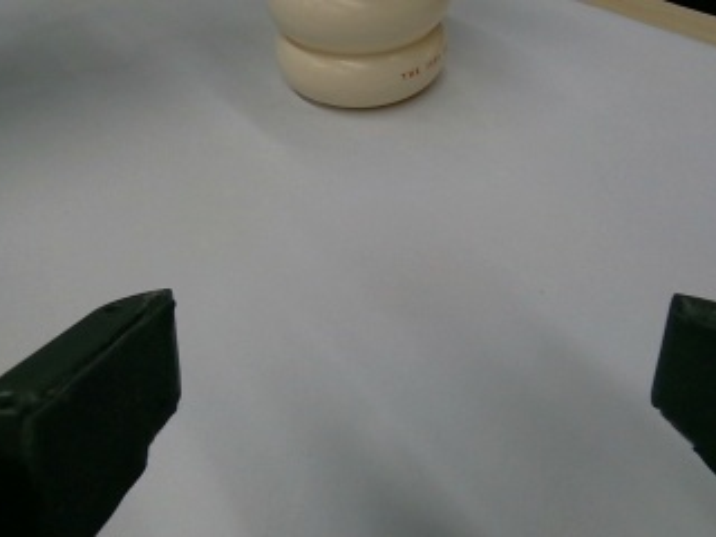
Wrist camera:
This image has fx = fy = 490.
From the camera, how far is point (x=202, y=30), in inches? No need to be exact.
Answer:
Roughly 14 in.
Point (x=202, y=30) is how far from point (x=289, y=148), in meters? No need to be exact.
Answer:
approx 0.17 m
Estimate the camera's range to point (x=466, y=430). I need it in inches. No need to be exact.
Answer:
About 6 in.
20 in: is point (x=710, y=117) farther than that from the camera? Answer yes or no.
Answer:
No
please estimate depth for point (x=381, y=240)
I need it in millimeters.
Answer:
Around 216 mm.
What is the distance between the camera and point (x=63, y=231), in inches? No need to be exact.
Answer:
Close to 9 in.
